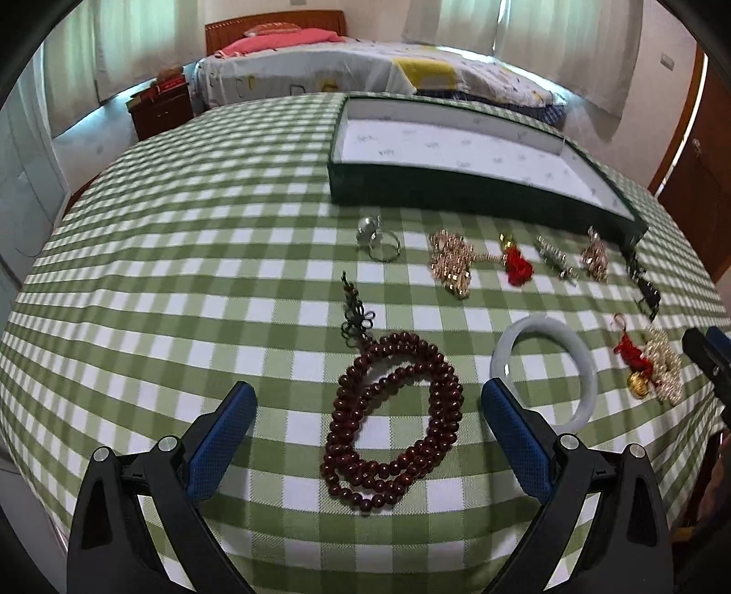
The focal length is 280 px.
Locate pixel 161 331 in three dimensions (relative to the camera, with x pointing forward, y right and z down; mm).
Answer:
(128, -118, 14)

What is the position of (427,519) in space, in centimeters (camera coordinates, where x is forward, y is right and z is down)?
(8.7, 2.3, 8.6)

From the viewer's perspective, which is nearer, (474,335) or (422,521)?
(422,521)

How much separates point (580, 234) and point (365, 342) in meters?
0.23

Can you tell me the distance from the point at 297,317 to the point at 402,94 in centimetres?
60.3

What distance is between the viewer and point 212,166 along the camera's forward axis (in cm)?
23.5

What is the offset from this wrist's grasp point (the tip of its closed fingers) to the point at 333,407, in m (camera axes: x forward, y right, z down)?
(-0.016, -0.015, 0.009)

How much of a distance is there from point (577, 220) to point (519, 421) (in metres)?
0.21

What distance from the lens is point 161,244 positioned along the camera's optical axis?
16.7 centimetres

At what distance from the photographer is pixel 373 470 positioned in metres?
0.10

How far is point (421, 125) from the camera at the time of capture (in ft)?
1.00

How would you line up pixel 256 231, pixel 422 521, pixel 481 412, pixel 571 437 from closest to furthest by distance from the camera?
pixel 571 437 → pixel 422 521 → pixel 481 412 → pixel 256 231

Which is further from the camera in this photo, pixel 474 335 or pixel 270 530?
pixel 474 335

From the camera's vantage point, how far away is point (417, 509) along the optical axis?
0.294 ft

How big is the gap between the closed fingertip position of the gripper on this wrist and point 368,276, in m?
0.06

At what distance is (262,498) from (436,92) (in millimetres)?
818

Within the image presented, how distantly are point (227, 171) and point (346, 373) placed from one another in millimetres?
231

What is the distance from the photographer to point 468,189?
0.18 metres

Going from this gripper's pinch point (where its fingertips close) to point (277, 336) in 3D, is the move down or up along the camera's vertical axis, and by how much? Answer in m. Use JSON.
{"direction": "up", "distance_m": 0.020}

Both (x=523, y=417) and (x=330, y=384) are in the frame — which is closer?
(x=523, y=417)

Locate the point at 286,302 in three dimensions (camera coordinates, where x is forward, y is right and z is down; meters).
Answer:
(0.143, -0.044, -0.002)

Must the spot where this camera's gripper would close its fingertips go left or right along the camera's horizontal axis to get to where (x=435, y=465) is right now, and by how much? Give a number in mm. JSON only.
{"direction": "right", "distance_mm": 27}

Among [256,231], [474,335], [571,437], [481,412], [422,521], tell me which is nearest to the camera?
[571,437]

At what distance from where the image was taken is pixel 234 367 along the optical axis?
4.77 inches

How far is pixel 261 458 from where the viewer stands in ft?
0.32

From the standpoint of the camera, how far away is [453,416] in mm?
107

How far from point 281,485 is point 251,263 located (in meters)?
0.12
